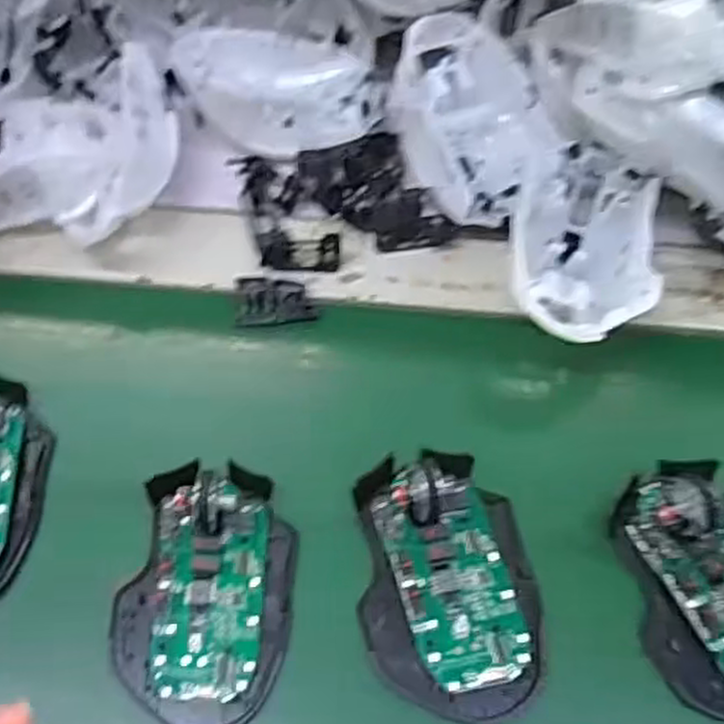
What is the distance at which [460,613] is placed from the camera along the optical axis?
12.07 inches

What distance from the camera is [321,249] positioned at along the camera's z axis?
0.40 m

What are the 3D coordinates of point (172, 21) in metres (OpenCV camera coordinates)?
(-0.107, -0.177, 0.449)

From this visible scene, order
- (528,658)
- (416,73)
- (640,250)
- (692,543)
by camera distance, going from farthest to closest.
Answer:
(416,73)
(640,250)
(692,543)
(528,658)

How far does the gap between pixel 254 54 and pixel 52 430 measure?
0.24 meters

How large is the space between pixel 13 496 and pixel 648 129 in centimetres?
33.1

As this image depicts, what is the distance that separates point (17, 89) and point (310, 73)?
0.16 metres

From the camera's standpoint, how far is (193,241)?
1.364ft

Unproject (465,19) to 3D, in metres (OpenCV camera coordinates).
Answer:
(0.048, -0.167, 0.451)

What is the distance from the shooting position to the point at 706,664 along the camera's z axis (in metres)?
0.31

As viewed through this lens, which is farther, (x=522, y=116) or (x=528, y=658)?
(x=522, y=116)

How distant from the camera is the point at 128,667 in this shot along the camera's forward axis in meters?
0.28

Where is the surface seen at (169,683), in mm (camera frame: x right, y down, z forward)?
(-77, 130, 278)

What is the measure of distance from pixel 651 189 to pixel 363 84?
16.0 cm

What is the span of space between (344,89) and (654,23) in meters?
0.16

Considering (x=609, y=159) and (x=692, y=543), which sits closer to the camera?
(x=692, y=543)

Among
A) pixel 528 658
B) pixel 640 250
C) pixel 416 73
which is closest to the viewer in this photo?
pixel 528 658

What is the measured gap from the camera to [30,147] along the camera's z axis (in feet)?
1.26

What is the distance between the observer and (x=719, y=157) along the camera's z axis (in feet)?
1.27

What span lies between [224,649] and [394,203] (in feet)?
0.80

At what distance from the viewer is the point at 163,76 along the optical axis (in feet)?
1.37

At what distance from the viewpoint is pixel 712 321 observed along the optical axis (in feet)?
1.33
